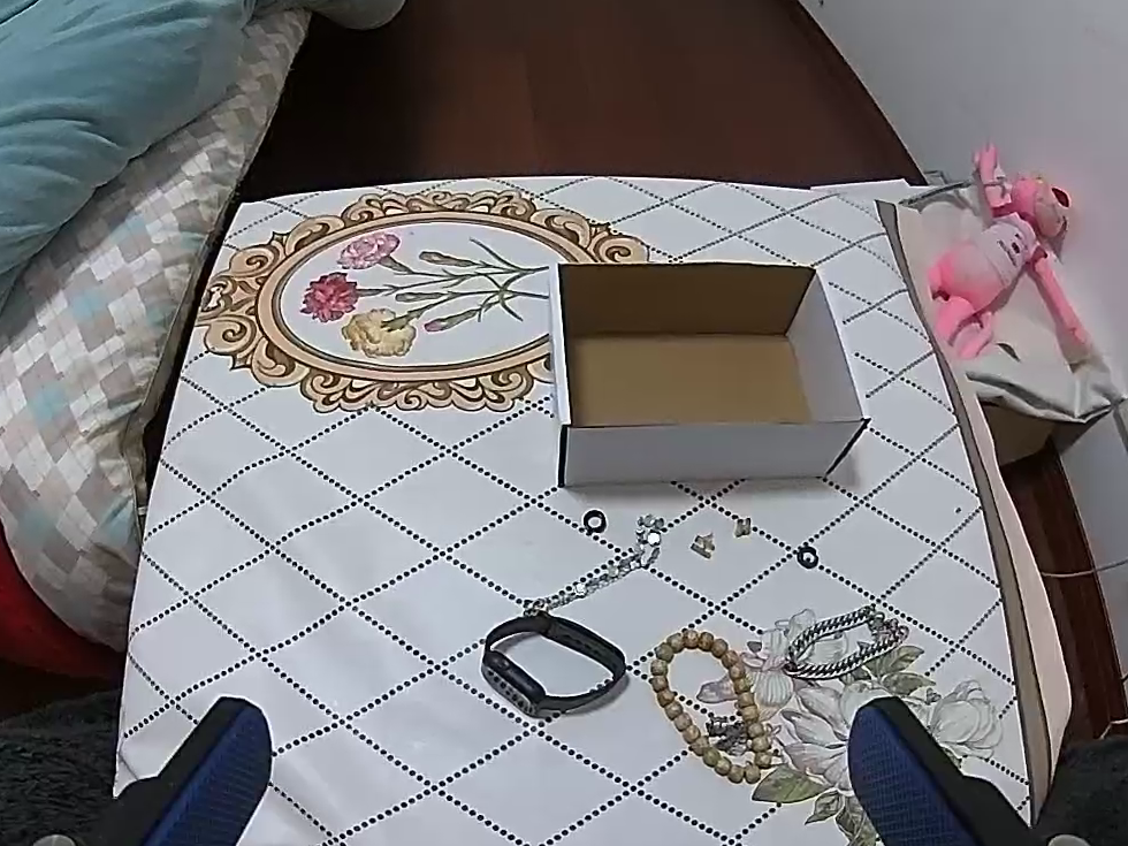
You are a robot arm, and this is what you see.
### which is wider irl, the black wristband or the white box at pixel (x=711, y=366)?
the white box

### Up or down in the image: which way must the pink plush toy move to reach the black wristband?
down

### Looking at the black wristband, would the pink plush toy have to come closer to the camera or go farther from it to end up there?
closer

### To bring the black wristband to the white box at pixel (x=711, y=366), is the motion to the right or to the left in the image?
right

### If the robot picked up the black wristband, which horizontal direction would it need to carry it to reach the pink plush toy?
right

### Is the white box at pixel (x=711, y=366) closer to the camera or farther from it than the pink plush toy?
closer

### Is the white box at pixel (x=711, y=366) located up or down from the black wristband, as seen in the picture?
up

